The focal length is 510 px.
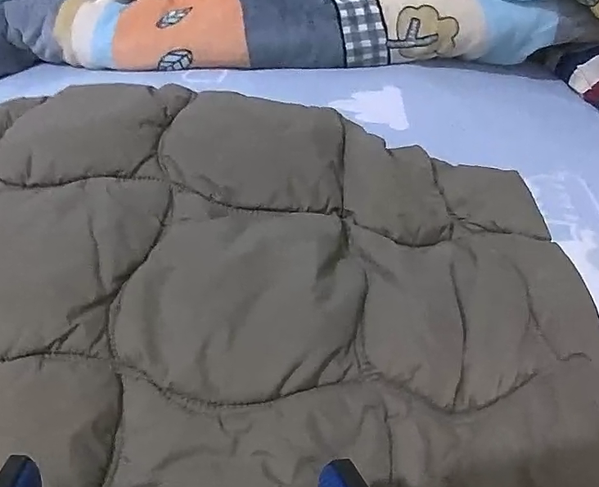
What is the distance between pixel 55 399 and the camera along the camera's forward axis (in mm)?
142

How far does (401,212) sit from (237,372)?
127 millimetres

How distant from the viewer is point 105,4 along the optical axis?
0.583m

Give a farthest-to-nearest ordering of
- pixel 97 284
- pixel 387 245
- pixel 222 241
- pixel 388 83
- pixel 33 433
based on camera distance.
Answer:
pixel 388 83
pixel 387 245
pixel 222 241
pixel 97 284
pixel 33 433

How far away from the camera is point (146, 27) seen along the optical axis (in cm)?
57.3

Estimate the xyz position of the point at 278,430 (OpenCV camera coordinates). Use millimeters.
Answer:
(-5, 57, 147)

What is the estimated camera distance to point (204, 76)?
0.578 m

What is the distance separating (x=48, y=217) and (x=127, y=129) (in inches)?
2.47

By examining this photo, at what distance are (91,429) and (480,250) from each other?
7.66 inches

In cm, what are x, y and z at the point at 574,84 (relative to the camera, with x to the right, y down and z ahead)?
(41.0, -24.3, 63.5)

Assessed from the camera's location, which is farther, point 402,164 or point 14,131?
point 402,164

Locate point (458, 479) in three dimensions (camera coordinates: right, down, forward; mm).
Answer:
(56, 73, 148)

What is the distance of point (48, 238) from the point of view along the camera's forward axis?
18.3cm

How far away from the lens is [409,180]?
0.267 m

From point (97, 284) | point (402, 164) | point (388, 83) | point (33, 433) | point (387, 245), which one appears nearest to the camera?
point (33, 433)

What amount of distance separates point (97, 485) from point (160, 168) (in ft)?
0.472

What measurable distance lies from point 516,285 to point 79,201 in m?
0.199

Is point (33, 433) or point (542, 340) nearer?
point (33, 433)

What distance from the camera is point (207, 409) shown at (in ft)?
0.487

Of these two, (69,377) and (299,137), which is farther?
(299,137)

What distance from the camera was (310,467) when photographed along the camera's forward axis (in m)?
0.141

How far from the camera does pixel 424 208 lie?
25.9 cm

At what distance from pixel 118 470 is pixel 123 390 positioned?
0.027 m
